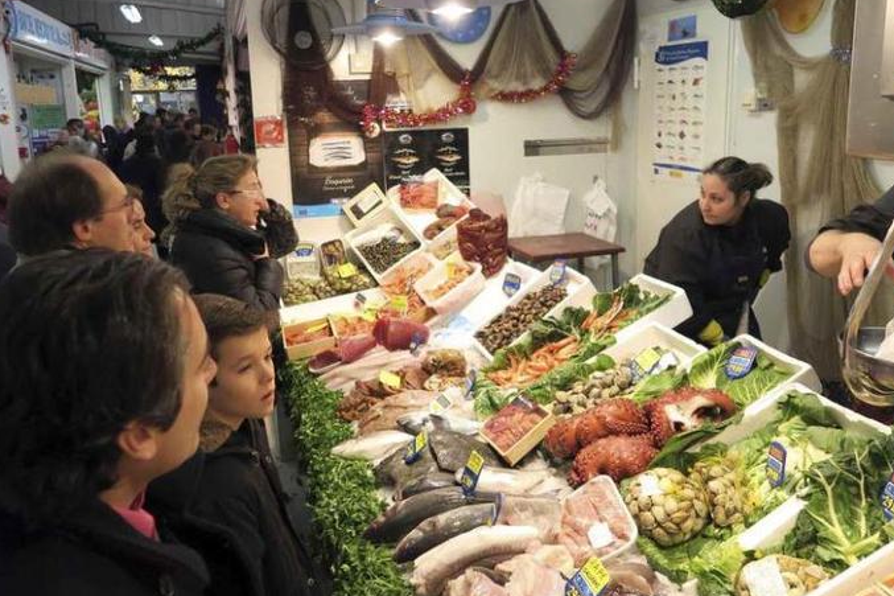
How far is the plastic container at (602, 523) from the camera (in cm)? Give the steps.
Opposite edges: (605, 475), (605, 559)
Physical span ≈ 23.4 cm
Span in pixels = 559 - 475 = 84 px
Focal length ≈ 750 px
Depth = focal length × physical span / span in pixels = 750 × 23.4 / 84 = 208.9 cm
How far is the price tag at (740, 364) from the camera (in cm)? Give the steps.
Opposite edges: (741, 345), (741, 378)
Physical span ≈ 11.7 cm
Span in pixels = 378 - 345 = 33 px
Depth = focal length × physical span / span in pixels = 750 × 11.7 / 33 = 265.9 cm
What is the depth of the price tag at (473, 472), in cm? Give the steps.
Opposite edges: (478, 451), (465, 493)
Physical span ≈ 13.2 cm
Span in pixels = √((478 - 465)² + (493 - 451)²) = 44 px
Depth = focal length × physical span / span in pixels = 750 × 13.2 / 44 = 225.0 cm
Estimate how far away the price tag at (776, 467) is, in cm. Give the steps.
Opposite edges: (777, 440), (774, 487)
Physical span ≈ 12.8 cm
Span in pixels = √((777 - 774)² + (487 - 440)²) = 47 px
Depth = focal length × physical span / span in pixels = 750 × 12.8 / 47 = 204.3 cm
